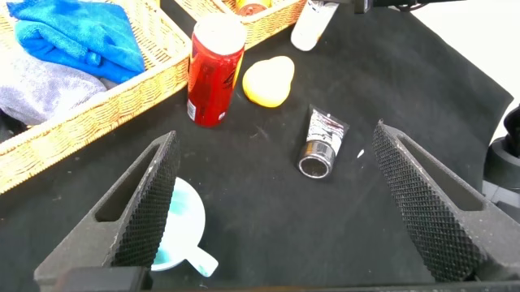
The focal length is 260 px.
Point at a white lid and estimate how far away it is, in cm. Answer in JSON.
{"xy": [219, 31], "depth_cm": 26.7}
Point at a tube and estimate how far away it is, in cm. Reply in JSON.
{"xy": [327, 128], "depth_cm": 40.0}
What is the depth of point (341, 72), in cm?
51.0
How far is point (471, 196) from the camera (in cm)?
8.9
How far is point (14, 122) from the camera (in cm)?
28.0
